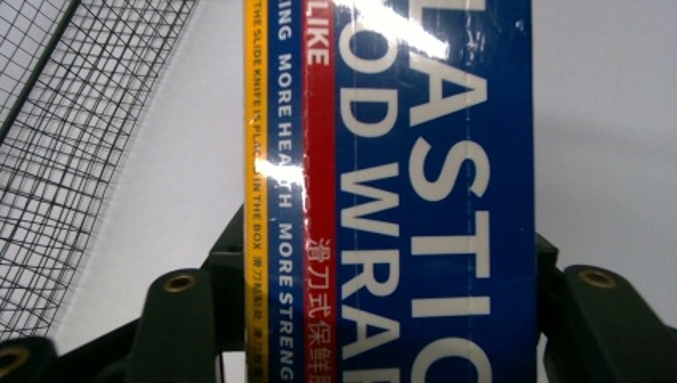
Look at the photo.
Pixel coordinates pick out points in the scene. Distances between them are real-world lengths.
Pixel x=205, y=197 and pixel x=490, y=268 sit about 0.223 meters from each other.
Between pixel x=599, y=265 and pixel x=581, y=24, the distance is 0.149 meters.
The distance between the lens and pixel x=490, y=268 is 0.054 meters.
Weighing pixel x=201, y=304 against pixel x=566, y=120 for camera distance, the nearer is pixel x=201, y=304.
